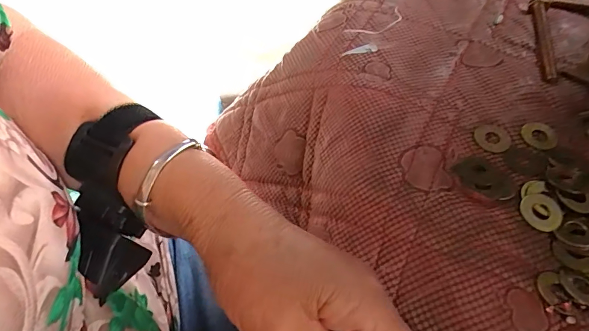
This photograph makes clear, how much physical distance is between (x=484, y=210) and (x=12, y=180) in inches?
9.80

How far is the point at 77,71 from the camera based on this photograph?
22.7 cm

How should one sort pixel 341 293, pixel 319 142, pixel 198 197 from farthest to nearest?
1. pixel 319 142
2. pixel 198 197
3. pixel 341 293

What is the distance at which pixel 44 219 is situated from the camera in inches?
6.54

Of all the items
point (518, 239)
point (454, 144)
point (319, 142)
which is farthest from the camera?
point (319, 142)

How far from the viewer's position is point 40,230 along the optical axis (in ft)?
0.53

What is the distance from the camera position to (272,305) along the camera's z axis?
157mm

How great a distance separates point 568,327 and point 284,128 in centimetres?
23.8

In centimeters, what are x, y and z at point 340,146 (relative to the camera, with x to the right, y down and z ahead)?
(3.4, -1.4, 27.7)

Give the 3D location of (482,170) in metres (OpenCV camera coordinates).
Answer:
(0.127, 0.003, 0.254)

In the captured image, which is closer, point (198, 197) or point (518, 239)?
point (198, 197)

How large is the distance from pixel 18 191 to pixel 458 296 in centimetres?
22.0

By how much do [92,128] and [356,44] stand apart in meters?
0.22

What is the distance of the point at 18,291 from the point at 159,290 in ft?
0.49

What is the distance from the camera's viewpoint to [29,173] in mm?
172

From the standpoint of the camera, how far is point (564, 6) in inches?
14.65

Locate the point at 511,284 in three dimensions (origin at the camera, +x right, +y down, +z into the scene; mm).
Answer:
(120, 66, 209)

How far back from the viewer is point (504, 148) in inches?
10.55

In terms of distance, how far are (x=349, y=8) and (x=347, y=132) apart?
16.0 cm

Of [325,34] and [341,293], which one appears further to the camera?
[325,34]

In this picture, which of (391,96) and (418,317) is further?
(391,96)

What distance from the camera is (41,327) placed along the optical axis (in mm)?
149

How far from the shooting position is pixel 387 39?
33.1cm
